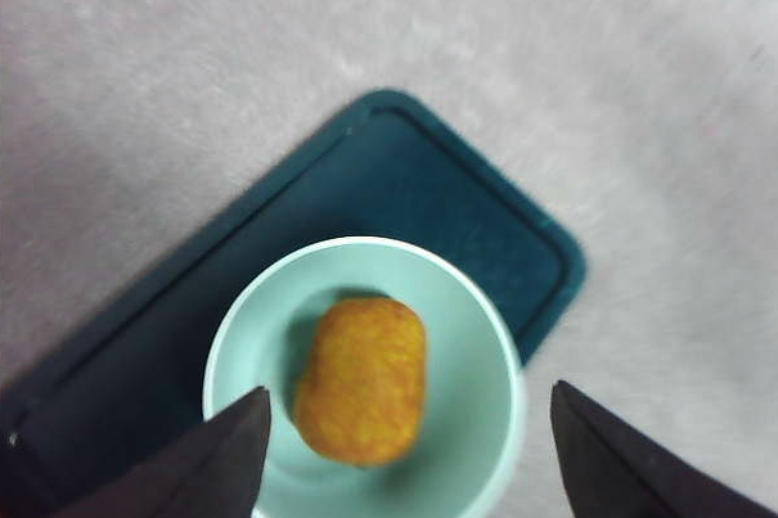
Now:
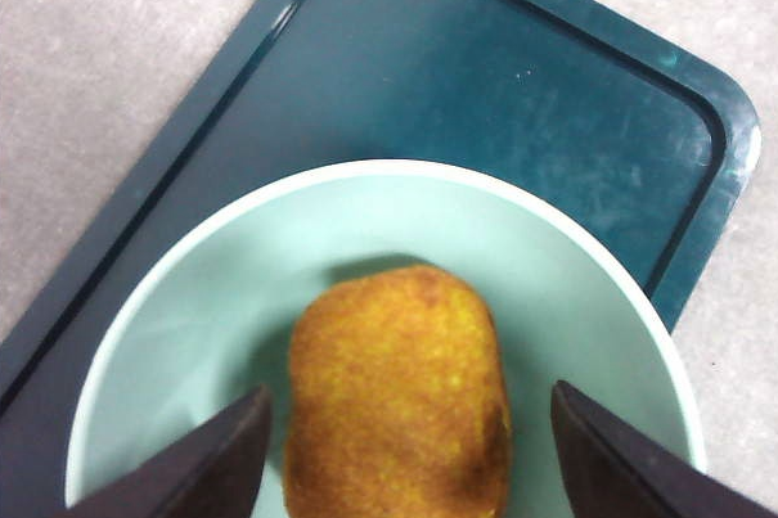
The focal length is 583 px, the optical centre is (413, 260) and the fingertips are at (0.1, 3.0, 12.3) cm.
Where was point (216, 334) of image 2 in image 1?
[273, 317]
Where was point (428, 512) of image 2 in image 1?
[379, 421]
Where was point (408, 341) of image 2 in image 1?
[385, 333]
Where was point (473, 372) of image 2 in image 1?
[414, 356]
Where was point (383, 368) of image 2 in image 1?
[370, 343]
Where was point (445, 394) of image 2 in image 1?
[398, 363]
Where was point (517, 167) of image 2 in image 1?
[452, 261]
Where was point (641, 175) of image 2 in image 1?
[519, 281]
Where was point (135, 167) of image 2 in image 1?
[226, 210]
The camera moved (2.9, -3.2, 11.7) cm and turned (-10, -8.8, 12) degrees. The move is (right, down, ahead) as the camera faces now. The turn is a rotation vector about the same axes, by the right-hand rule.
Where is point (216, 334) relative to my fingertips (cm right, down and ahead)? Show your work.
Match in image 1: (273, 317)
Lens distortion: small
With the camera's turn undone = (273, 317) rotated by (10, 8.8, -12) degrees = (369, 233)
Parallax in x = 369 - 216 = 153 px
Pixels from centre = 369 - 413 = -44 px
Depth = (focal length * move right - pixels from centre * move ahead) / parallax = (583 * 2.9 - (-44) * 11.7) / 153 = (1690.7 - (-514.8)) / 153 = 2205.5 / 153 = 14.4 cm
Right of the camera = (x - centre x) * depth / focal length = (216 - 413) * 14.4 / 583 = -4.9 cm
Down from the camera = (y - centre y) * depth / focal length = (334 - 260) * 14.4 / 583 = 1.8 cm
Offset = (right, down, depth) - fingertips = (-4.9, 1.8, 14.4) - (0.1, 3.0, 12.3) = (-5.0, -1.2, 2.1) cm
Would the fingertips close on that exact spot? no
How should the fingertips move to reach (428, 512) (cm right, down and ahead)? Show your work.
Match in image 1: (379, 421)
Lens distortion: small
With the camera's turn undone = (379, 421) rotated by (10, 8.8, -12) degrees = (491, 311)
Parallax in y = 311 - 512 = -201 px
Pixels from centre = 311 - 260 = 51 px
Depth = (focal length * move down - pixels from centre * move ahead) / parallax = (583 * (-3.2) - 51 * 11.7) / (-201) = (-1865.6 - 596.7) / (-201) = -2462.3 / (-201) = 12.3 cm
Right of the camera = (x - centre x) * depth / focal length = (428 - 413) * 12.3 / 583 = 0.3 cm
Down from the camera = (y - centre y) * depth / focal length = (512 - 260) * 12.3 / 583 = 5.3 cm
Offset = (right, down, depth) - fingertips = (0.3, 5.3, 12.3) - (0.1, 3.0, 12.3) = (0.2, 2.3, 0.0) cm
Would the fingertips close on that exact spot? no
